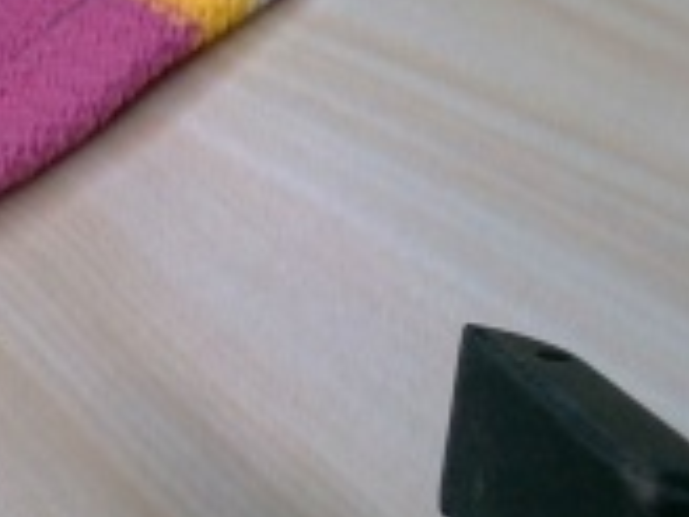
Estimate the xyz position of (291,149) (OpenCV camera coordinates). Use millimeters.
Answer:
(-10, -20, 170)

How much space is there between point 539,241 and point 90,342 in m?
0.075

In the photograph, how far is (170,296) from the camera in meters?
0.156

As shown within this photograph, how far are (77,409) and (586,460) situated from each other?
9.1cm

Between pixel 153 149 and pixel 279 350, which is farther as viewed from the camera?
pixel 153 149

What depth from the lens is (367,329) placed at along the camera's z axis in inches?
5.89

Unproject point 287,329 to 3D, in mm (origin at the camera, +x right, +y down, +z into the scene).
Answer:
(-10, 12, 151)

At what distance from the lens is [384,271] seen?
15.5 cm

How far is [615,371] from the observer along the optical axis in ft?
0.471

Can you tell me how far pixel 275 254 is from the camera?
159mm

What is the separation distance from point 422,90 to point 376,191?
0.076 feet

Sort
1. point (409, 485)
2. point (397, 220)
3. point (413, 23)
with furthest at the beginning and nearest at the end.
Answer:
point (413, 23) → point (397, 220) → point (409, 485)

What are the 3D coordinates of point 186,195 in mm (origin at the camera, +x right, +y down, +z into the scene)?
(-29, -12, 167)

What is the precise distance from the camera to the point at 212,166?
17.0cm

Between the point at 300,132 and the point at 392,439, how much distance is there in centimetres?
6.2

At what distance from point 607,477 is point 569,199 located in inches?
3.48

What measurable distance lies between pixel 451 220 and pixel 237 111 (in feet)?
0.152

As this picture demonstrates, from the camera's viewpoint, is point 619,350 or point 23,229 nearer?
point 619,350

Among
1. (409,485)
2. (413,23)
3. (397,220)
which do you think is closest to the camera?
(409,485)

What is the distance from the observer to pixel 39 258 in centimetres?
16.2

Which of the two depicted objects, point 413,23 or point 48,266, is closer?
point 48,266

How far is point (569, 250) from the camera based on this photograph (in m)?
0.155

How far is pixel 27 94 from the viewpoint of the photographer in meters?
0.172
